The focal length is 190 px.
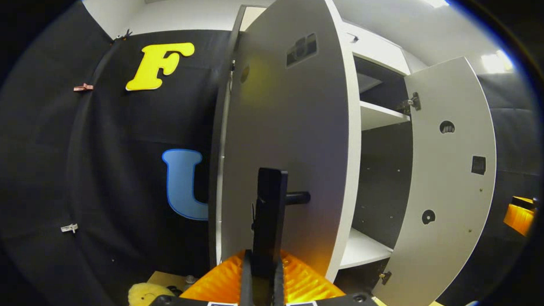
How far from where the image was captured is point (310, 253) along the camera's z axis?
4.52 inches

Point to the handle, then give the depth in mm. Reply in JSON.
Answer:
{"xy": [269, 214], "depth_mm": 104}

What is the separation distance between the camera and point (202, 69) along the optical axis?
0.68m

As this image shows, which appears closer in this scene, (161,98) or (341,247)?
(341,247)

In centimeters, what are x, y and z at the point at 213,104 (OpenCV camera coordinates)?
(-22.4, -22.2, 68.9)

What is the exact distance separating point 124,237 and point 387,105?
3.944ft

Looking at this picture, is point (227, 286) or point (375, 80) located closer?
point (227, 286)

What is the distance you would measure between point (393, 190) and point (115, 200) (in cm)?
103.2

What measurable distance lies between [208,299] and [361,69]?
62.9cm

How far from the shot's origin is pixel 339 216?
0.10 m

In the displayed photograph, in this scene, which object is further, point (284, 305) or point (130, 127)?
point (130, 127)

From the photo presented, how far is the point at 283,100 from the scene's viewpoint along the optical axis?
17.2cm

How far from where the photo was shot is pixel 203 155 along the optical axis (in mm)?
669

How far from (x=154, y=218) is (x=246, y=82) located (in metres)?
0.69

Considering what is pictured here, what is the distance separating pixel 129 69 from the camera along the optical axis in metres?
0.58

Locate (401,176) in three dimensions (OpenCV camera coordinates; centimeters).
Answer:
(38.0, 6.4, 44.6)

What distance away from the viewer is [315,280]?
0.263ft

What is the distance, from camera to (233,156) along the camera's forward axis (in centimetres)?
27.5
